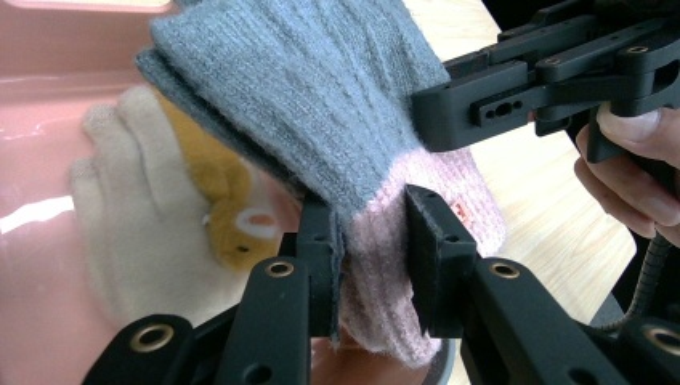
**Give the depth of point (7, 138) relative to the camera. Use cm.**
19.3 cm.

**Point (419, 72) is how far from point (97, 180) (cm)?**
19.3 cm.

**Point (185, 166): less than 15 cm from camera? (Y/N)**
N.

